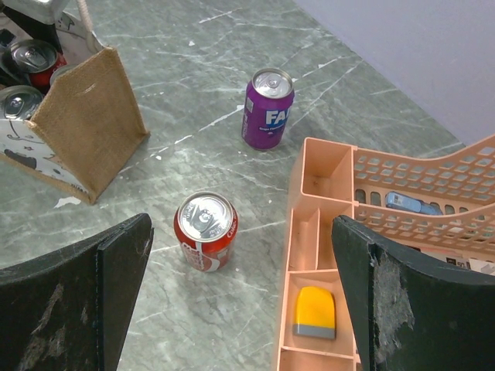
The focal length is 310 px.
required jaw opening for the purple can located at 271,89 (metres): 0.062
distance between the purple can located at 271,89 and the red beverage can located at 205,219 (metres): 0.194
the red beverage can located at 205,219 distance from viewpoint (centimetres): 29.8
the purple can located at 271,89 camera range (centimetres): 38.9
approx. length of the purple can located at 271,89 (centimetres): 11.8
